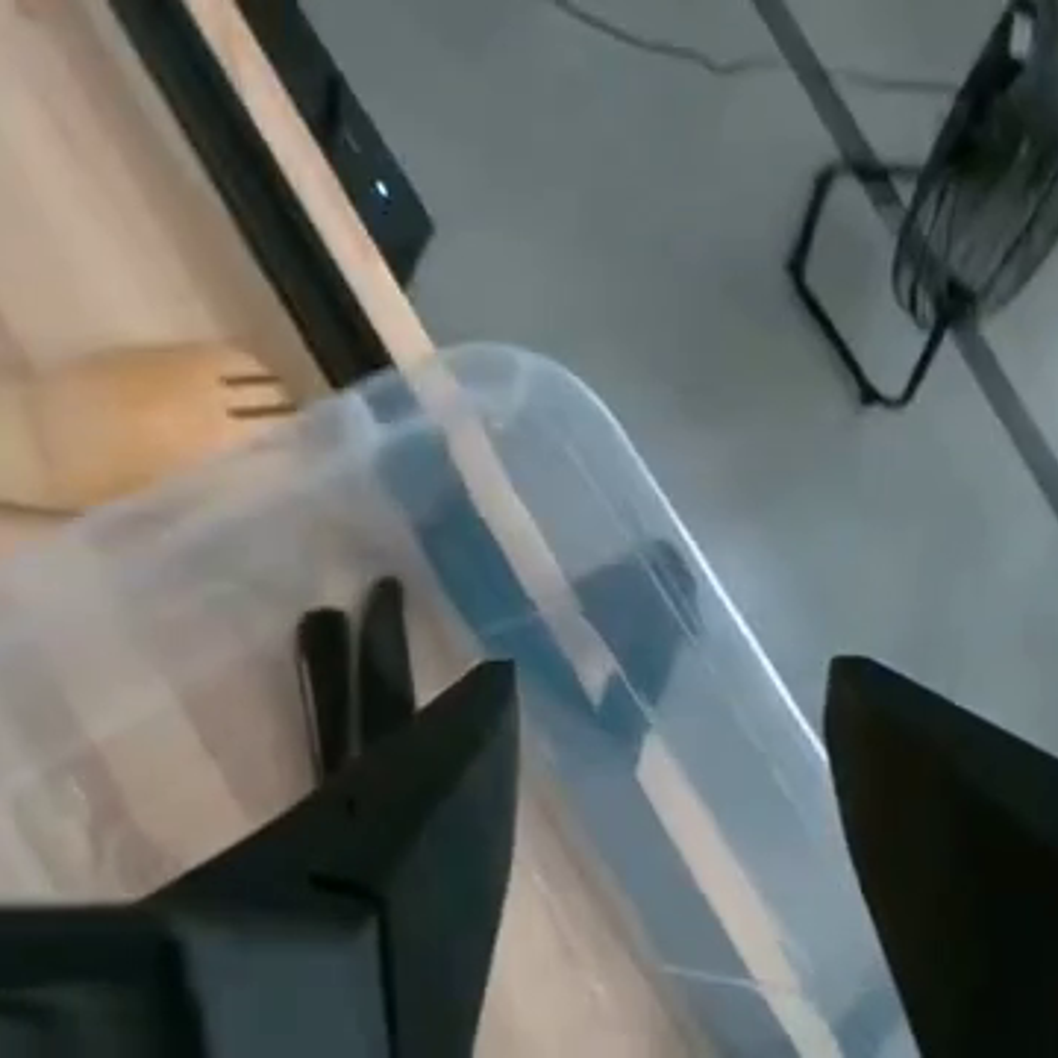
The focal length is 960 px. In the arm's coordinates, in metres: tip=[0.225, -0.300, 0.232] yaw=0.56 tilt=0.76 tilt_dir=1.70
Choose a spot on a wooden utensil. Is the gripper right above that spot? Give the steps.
Wooden utensil: pixel (92, 430)
Where the gripper would land: (367, 789)
Offset right in the image ~ -0.099 m
Offset up in the image ~ 0.111 m
Image right, in the arm's axes = (cos(yaw), sin(yaw)) = (cos(0.56), sin(0.56)) = (0.847, 0.531)
Image up, in the arm's axes = (-sin(yaw), cos(yaw)) = (-0.531, 0.847)
Move = offset right * image right + offset up * image up = -0.099 * (0.847, 0.531) + 0.111 * (-0.531, 0.847) = (-0.143, 0.041) m
New position = tip + move = (0.225, -0.300) + (-0.143, 0.041) = (0.082, -0.259) m
Distance to move = sqrt((-0.143)**2 + 0.041**2) = 0.149 m
Lined up (within 0.02 m)? 0.149 >= 0.02, so no
